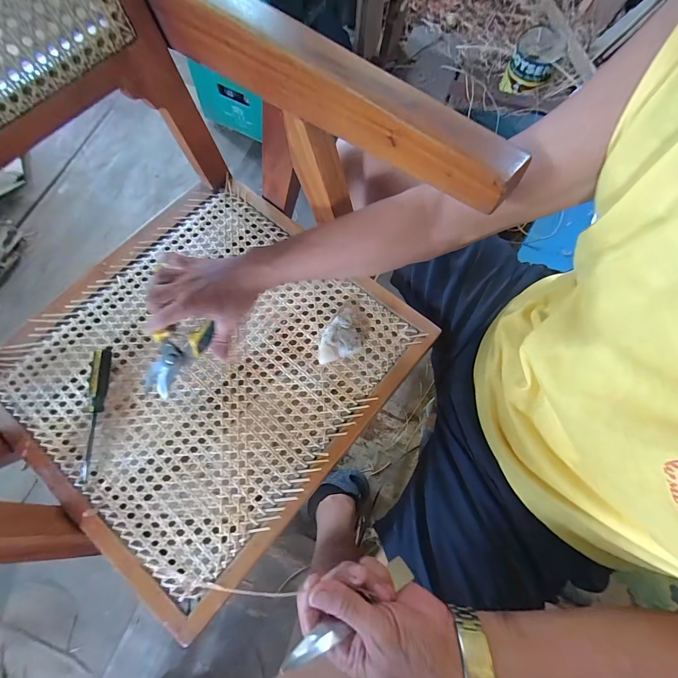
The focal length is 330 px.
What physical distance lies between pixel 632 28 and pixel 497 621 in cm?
176.1

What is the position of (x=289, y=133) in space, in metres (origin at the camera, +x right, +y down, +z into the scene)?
(-0.056, -0.232, 0.371)

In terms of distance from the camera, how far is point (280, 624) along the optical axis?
756 millimetres

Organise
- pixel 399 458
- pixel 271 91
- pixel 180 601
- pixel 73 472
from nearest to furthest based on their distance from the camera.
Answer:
pixel 271 91
pixel 180 601
pixel 73 472
pixel 399 458

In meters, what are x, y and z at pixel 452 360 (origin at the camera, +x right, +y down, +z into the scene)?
(0.169, 0.032, 0.490)

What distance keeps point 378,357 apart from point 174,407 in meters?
0.293

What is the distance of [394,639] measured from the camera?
9.89 inches

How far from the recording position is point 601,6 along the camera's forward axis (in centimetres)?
134.3

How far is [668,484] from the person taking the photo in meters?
0.187

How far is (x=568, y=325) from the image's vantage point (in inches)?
11.73

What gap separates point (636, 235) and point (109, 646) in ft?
3.814

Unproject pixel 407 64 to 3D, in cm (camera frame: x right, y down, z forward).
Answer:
(26.6, -106.0, 126.8)

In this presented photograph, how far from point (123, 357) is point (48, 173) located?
114.9 centimetres

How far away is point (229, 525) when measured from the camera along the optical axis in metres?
0.413

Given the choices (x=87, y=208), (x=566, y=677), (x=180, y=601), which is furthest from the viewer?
(x=87, y=208)

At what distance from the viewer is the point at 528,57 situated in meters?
1.015

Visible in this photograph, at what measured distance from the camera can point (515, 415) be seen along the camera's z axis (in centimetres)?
30.8

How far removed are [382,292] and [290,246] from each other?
0.171 meters

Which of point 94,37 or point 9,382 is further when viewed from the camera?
point 9,382

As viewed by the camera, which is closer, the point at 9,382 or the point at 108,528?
the point at 108,528

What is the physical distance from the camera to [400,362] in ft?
1.547

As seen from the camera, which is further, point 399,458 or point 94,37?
point 399,458

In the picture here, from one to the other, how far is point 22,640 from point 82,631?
0.128m
